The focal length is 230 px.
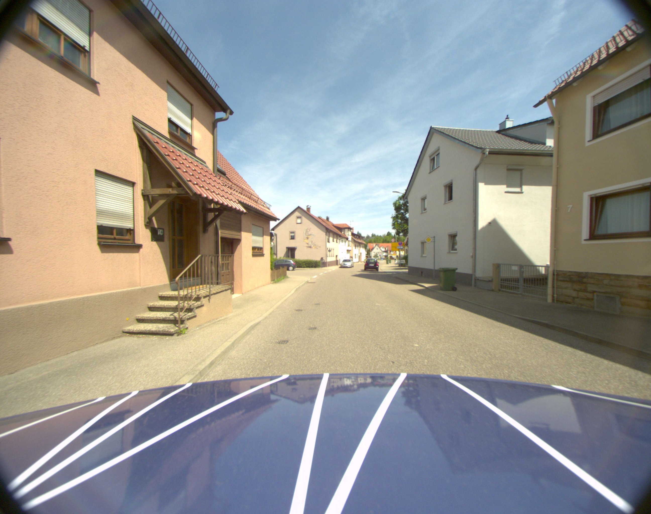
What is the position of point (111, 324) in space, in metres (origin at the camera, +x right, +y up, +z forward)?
(-3.74, -1.13, 3.98)

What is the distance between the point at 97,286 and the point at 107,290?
0.17 metres

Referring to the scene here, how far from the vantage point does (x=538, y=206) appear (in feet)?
37.3

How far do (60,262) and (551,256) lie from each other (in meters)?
12.0

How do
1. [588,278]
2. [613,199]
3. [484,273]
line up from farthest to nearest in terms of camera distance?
1. [484,273]
2. [588,278]
3. [613,199]

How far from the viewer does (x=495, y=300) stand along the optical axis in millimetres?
9405

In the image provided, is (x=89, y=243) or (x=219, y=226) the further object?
(x=219, y=226)

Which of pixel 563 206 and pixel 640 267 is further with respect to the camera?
pixel 563 206

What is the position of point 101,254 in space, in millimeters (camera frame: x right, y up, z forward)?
(-3741, 88, 3800)

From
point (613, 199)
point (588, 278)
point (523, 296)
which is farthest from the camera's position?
point (523, 296)

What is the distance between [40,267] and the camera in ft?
10.2

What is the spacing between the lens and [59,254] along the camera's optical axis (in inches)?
130

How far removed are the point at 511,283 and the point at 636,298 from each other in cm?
456

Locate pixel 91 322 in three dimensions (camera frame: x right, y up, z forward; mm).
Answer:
(-3774, -1002, 3663)

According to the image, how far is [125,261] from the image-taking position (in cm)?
428

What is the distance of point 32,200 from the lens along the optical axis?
304 cm

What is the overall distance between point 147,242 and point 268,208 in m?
7.69

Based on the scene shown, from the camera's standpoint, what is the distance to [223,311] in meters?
5.78

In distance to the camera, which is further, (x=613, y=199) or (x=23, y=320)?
(x=613, y=199)

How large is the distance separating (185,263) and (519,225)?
14.3 meters

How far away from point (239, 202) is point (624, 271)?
11211 millimetres

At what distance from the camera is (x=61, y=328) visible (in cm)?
330

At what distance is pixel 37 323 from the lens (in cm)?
303
